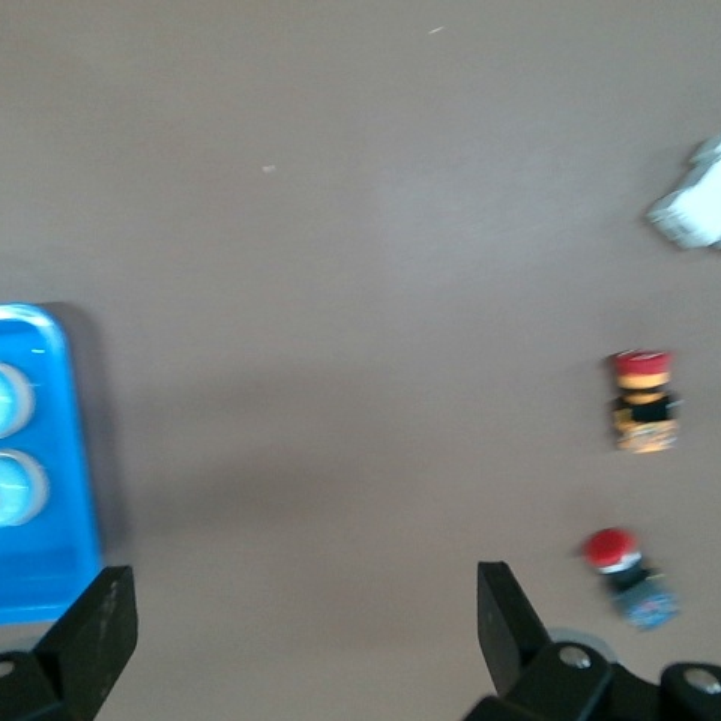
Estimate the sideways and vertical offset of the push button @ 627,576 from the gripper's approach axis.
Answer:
242 millimetres right; 147 millimetres down
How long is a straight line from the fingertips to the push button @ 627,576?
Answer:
around 403 millimetres
